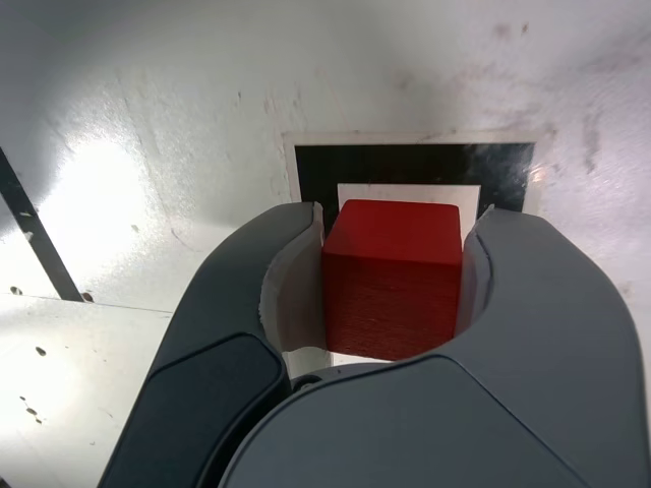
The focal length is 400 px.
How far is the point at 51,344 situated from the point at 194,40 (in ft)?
0.916

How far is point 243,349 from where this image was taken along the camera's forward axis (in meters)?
0.072

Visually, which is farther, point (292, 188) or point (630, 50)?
point (292, 188)

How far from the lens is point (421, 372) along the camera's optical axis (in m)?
0.061

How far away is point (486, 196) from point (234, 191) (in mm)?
117

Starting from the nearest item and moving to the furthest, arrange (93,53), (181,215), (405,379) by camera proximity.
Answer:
1. (405,379)
2. (93,53)
3. (181,215)

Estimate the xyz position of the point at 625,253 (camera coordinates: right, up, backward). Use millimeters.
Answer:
(127, -4, -165)

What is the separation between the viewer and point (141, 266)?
0.242 meters

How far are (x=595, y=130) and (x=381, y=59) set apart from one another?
83 mm

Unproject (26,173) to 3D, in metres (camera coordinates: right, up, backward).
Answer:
(-0.169, 0.041, -0.224)

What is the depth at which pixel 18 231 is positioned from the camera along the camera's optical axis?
0.828 feet

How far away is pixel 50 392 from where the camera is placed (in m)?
0.362

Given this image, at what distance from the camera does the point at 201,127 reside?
0.598 ft

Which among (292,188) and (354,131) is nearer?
(354,131)

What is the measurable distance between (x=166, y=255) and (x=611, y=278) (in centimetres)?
22.6

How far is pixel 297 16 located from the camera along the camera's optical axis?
0.487 feet

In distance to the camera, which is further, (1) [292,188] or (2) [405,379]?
(1) [292,188]

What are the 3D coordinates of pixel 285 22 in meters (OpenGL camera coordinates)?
(-0.014, 0.085, -0.151)

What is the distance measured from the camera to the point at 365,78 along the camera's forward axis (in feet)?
0.506

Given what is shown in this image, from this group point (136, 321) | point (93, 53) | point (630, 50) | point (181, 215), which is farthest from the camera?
point (136, 321)

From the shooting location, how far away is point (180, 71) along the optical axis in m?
0.171

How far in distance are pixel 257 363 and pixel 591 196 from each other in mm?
153
